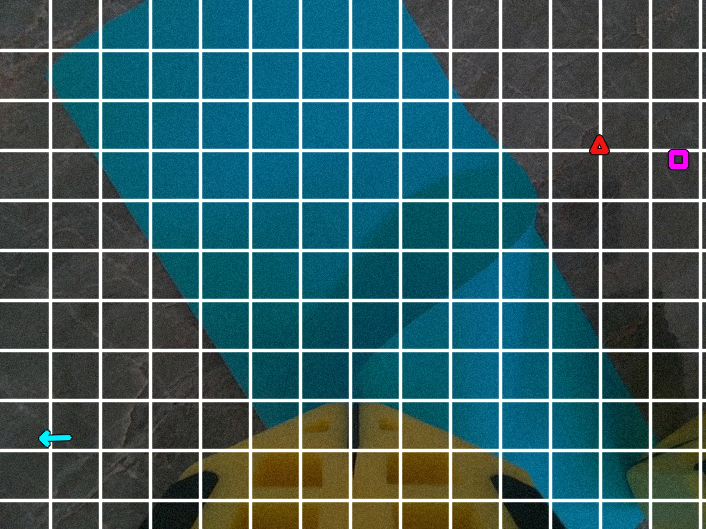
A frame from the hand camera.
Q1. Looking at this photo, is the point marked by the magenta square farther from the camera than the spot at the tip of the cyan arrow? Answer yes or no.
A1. yes

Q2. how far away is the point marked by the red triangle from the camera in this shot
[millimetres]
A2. I'd estimate 138 mm.

